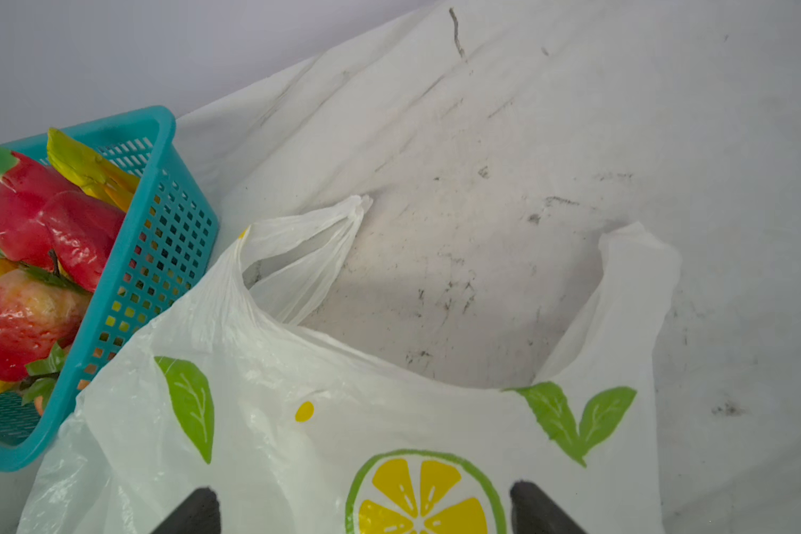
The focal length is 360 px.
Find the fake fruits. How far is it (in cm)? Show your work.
Location: (5, 286)
Endpoints: (9, 381), (42, 282)
Apparent size = sqrt((42 - 9)^2 + (381 - 282)^2) = 104 px
True size: about 7.3 cm
Depth = focal length * true size / apparent size = 360 * 7.3 / 104 = 25.3 cm
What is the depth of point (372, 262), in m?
0.291
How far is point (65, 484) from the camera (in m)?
0.212
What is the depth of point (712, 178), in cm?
22.4
